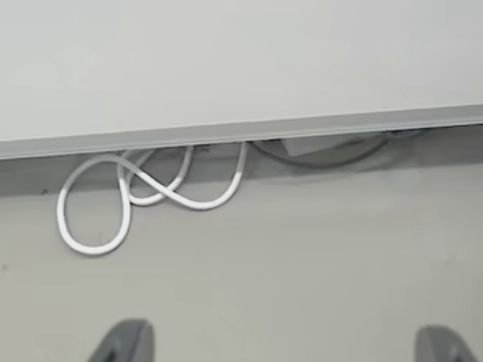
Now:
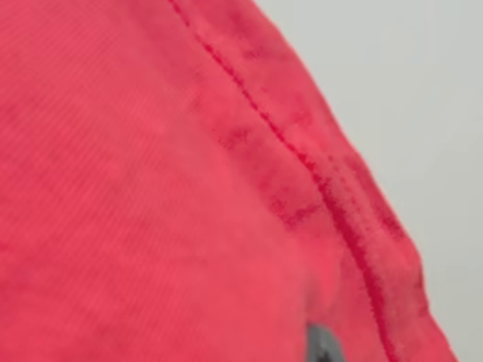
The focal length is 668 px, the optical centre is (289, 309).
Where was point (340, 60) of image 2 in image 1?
out of view
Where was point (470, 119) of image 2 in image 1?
out of view
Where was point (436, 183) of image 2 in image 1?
out of view
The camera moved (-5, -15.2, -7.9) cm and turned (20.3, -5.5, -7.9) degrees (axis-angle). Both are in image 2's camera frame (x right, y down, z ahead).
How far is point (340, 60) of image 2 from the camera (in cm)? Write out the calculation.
In image 1: out of view, so can't triangulate
Depth ≈ 53.2 cm
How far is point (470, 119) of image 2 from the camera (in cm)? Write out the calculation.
In image 1: out of view, so can't triangulate
Depth ≈ 53.2 cm
